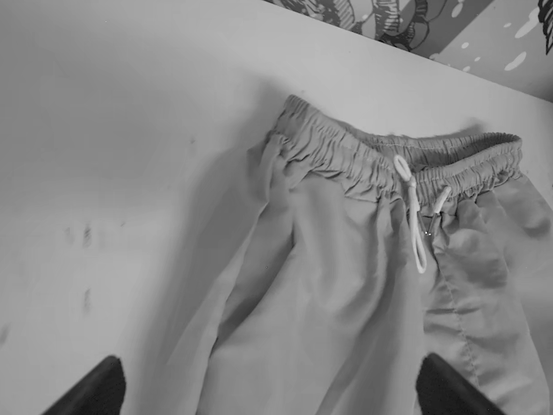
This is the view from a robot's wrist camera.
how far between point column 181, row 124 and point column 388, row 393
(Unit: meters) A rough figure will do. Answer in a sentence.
A straight line from point column 181, row 124 to point column 388, row 393 would be 0.23 meters long.
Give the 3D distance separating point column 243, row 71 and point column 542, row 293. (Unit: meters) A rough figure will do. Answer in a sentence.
Between point column 243, row 71 and point column 542, row 293, the distance is 0.37 meters.
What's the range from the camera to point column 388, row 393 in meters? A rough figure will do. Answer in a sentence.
The depth of point column 388, row 393 is 0.22 meters.
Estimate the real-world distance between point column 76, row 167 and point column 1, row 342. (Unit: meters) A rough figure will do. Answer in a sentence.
Point column 76, row 167 and point column 1, row 342 are 0.10 meters apart.
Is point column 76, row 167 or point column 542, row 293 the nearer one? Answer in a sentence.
Measured from the camera, the closer of point column 76, row 167 and point column 542, row 293 is point column 76, row 167.
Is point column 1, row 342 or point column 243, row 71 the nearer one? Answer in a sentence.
Looking at point column 1, row 342 and point column 243, row 71, the camera sits closer to point column 1, row 342.
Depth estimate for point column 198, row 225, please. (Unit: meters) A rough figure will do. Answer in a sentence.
Relative to the camera, point column 198, row 225 sits at a depth of 0.21 meters.
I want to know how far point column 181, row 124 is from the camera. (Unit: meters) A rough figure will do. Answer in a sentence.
The camera sees point column 181, row 124 at a depth of 0.23 meters.
